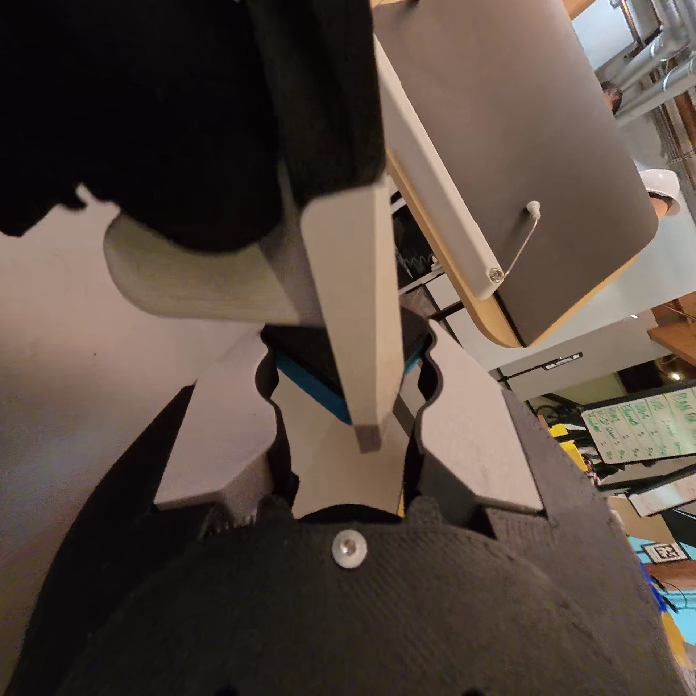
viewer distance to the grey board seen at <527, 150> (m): 0.257
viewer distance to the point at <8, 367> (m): 0.123
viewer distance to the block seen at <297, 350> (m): 0.105
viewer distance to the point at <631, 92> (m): 2.682
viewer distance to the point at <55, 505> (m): 0.116
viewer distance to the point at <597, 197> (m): 0.282
